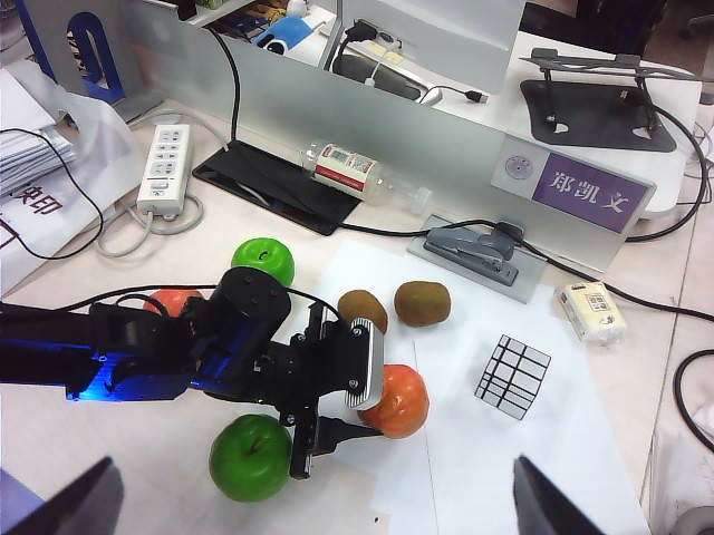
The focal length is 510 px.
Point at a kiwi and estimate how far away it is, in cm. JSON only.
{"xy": [422, 303], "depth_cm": 62.2}
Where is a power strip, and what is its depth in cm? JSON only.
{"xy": [162, 190], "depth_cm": 73.5}
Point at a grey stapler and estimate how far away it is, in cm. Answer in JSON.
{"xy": [484, 253], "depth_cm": 68.9}
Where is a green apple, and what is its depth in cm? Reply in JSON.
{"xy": [249, 463], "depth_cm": 46.6}
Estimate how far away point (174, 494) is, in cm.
51.1
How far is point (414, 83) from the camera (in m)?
0.891
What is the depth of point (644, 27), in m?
1.599
